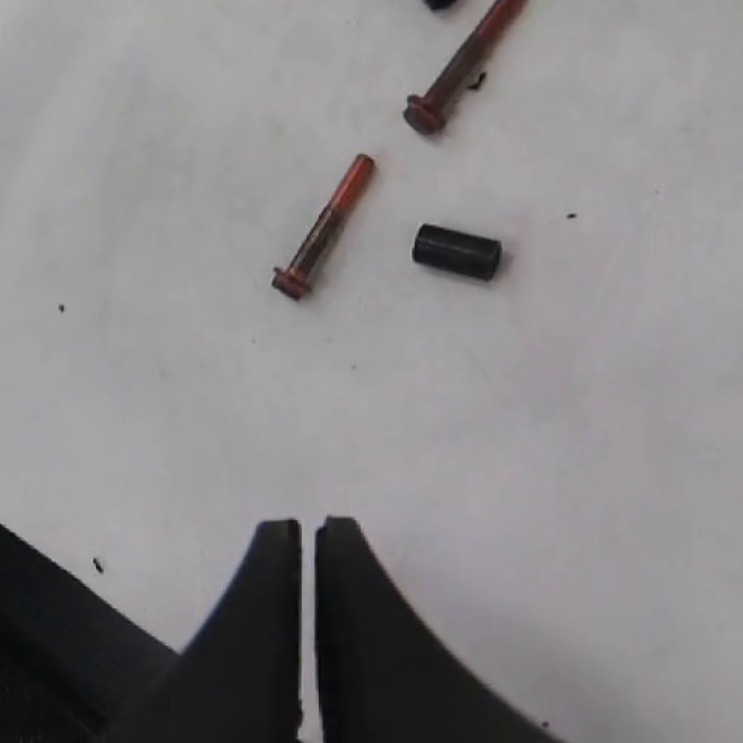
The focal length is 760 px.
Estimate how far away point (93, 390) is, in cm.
40.2
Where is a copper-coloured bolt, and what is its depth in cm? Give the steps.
Pixel: (291, 279)
Edges: (284, 291), (374, 166)
Size in pixels = sqrt((374 - 284)^2 + (291 - 166)^2) = 154 px
Actual size: about 7.3 cm
Distance from the camera = focal length * actual size / size in pixels = 760 * 7.3 / 154 = 36.0 cm
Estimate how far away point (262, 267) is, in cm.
37.4
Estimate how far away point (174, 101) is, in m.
0.398
